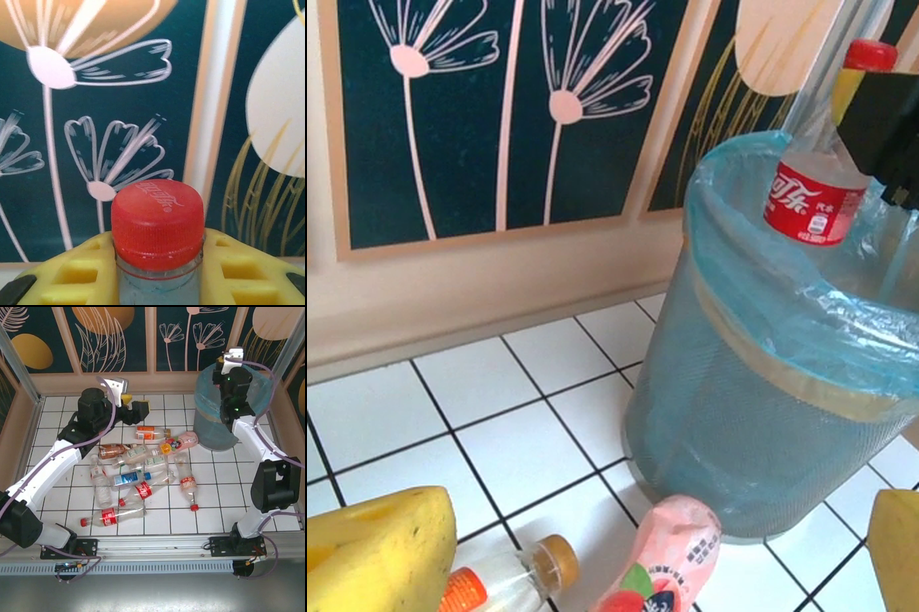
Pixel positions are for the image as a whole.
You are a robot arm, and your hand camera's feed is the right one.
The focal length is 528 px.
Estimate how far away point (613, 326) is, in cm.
66.8
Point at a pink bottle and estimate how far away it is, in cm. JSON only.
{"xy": [650, 592], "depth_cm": 36.8}
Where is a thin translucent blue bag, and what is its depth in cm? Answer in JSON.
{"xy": [870, 319], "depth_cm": 29.4}
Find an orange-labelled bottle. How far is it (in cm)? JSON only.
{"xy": [504, 599], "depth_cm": 34.7}
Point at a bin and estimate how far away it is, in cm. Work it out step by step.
Position in the image: (763, 426)
Edges: (686, 187), (880, 448)
Size in the image = sqrt((880 - 686)**2 + (448 - 187)**2) = 325 px
Actual size ~ 24.0 cm
Distance from the camera = focal length * actual size / size in the image = 528 * 24.0 / 325 = 39.0 cm
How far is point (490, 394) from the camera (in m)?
0.531
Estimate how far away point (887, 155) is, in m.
0.299
